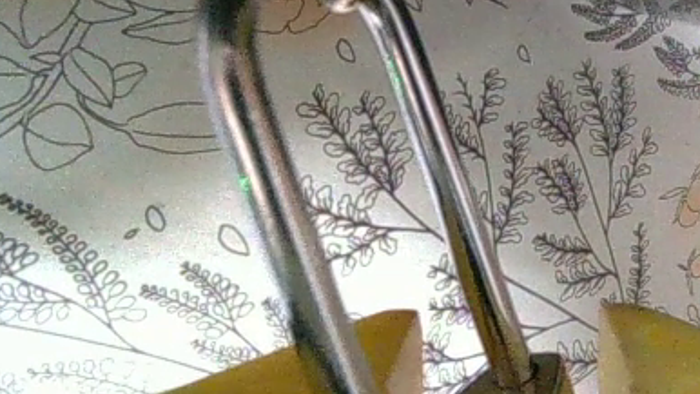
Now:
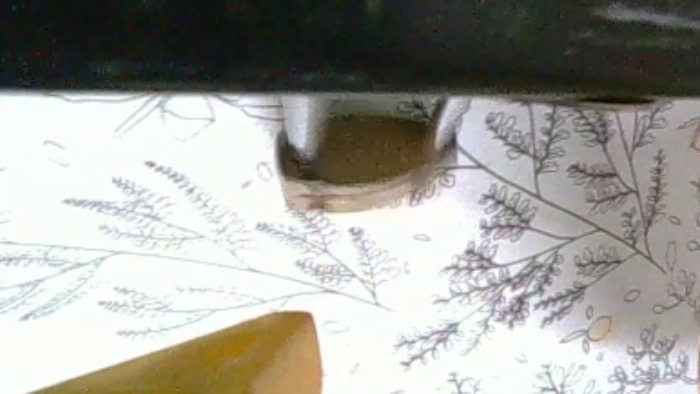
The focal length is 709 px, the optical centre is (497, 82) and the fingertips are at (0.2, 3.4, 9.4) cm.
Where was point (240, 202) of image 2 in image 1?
[122, 257]
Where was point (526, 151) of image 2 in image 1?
[483, 215]
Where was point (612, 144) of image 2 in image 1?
[583, 213]
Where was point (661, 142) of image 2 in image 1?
[640, 214]
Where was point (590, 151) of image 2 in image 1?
[558, 219]
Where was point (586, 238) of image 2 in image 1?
[559, 329]
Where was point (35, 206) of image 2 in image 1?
out of view
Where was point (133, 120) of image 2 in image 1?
out of view
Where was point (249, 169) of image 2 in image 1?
[136, 214]
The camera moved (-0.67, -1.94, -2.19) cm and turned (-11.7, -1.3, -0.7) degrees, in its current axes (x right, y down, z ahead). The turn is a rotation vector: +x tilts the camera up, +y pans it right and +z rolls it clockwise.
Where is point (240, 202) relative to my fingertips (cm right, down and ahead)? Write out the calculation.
In image 1: (122, 257)
Lens distortion: small
Corrected for the turn = (122, 257) rotated by (11.7, 1.3, 0.7) degrees = (151, 103)
Disparity in y = 103 - 202 = -99 px
Pixels from centre = 103 - 82 = 21 px
Depth = (focal length * move down - pixels from centre * move ahead) / disparity = (709 * (-1.94) - 21 * (-2.19)) / (-99) = (-1375.46 - (-45.99)) / (-99) = -1329.47 / (-99) = 13.4 cm
Right of the camera = (x - centre x) * depth / focal length = (240 - 497) * 13.4 / 709 = -4.9 cm
Down from the camera = (y - centre y) * depth / focal length = (202 - 82) * 13.4 / 709 = 2.3 cm
Offset = (right, down, depth) - fingertips = (-4.9, 2.3, 13.4) - (0.2, 3.4, 9.4) = (-5.1, -1.1, 4.0) cm
Is that point where the fingertips would close? no
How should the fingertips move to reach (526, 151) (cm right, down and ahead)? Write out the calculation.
In image 1: (483, 215)
Lens distortion: small
Corrected for the turn = (483, 215) rotated by (11.7, 1.3, 0.7) degrees = (499, 69)
Disparity in y = 69 - 151 = -82 px
Pixels from centre = 69 - 82 = -13 px
Depth = (focal length * move down - pixels from centre * move ahead) / disparity = (709 * (-1.94) - (-13) * (-2.19)) / (-82) = (-1375.46 - 28.47) / (-82) = -1403.93 / (-82) = 17.1 cm
Right of the camera = (x - centre x) * depth / focal length = (526 - 497) * 17.1 / 709 = 0.7 cm
Down from the camera = (y - centre y) * depth / focal length = (151 - 82) * 17.1 / 709 = 1.7 cm
Offset = (right, down, depth) - fingertips = (0.7, 1.7, 17.1) - (0.2, 3.4, 9.4) = (0.5, -1.7, 7.7) cm
Is that point where the fingertips would close? no
